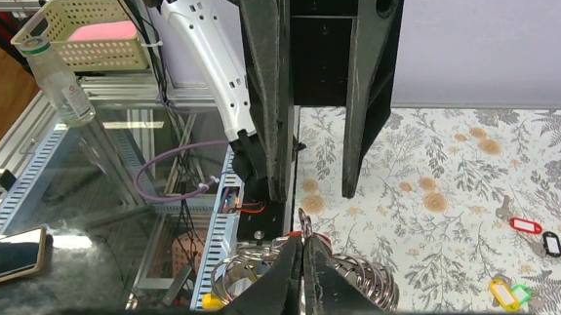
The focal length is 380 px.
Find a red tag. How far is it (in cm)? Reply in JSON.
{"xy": [519, 224], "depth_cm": 59.7}
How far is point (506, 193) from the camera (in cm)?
63.8
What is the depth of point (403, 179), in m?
0.663
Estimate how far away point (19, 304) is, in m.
0.534
